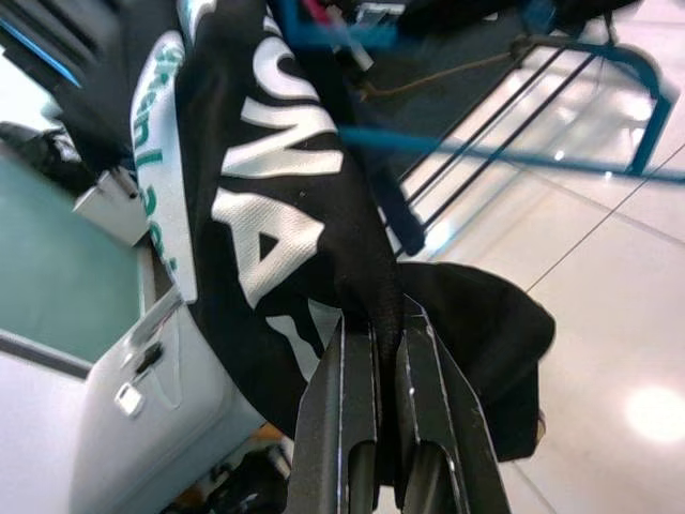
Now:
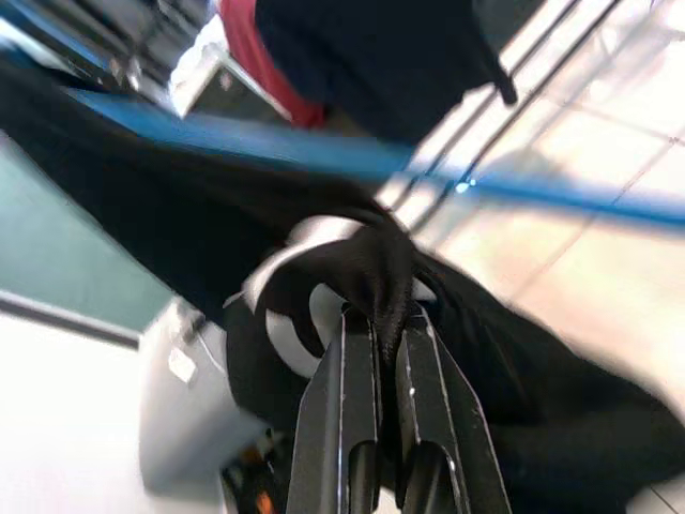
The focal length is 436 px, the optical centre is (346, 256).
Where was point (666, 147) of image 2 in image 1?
[606, 216]
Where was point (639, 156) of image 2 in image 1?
[583, 222]
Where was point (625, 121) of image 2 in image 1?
[572, 189]
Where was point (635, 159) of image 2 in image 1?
[579, 224]
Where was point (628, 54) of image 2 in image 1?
[576, 130]
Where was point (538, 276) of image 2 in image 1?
hidden
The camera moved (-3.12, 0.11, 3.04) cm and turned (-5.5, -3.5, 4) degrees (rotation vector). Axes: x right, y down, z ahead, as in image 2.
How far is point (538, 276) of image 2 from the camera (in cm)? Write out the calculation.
In image 1: hidden, so can't triangulate
Depth ≈ 98.0 cm
